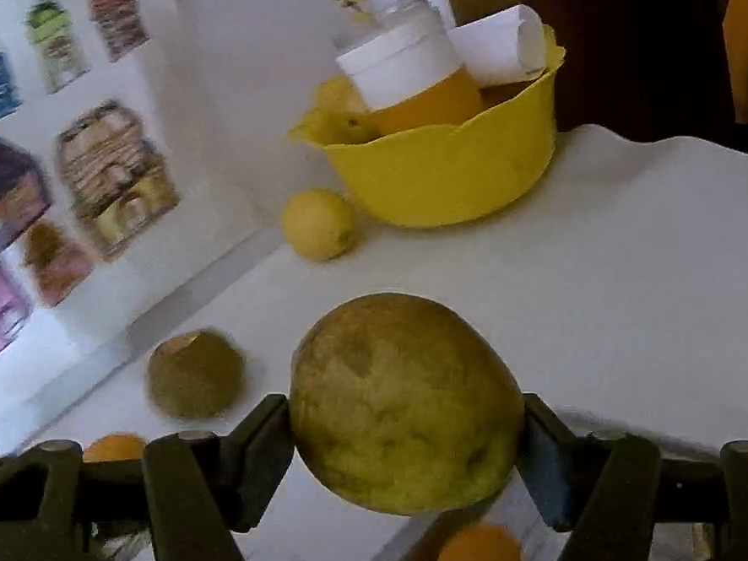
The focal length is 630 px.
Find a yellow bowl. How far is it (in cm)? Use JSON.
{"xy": [435, 175], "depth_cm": 41.8}
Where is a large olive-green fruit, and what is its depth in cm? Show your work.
Location: (406, 412)
Edges: (290, 396), (524, 413)
Apparent span = √((524 - 290)² + (413 - 396)²) = 235 px
Actual span ≈ 4.7 cm
Depth = focal length × actual span / apparent span = 630 × 4.7 / 235 = 12.6 cm
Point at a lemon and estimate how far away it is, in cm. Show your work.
Location: (317, 218)
Edges: (306, 191), (333, 258)
Apparent span = √((333 - 306)² + (258 - 191)²) = 72 px
Actual span ≈ 5.6 cm
Depth = focal length × actual span / apparent span = 630 × 5.6 / 72 = 49.0 cm
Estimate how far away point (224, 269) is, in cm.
50.2
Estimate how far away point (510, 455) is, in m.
0.122
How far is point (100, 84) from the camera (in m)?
0.407
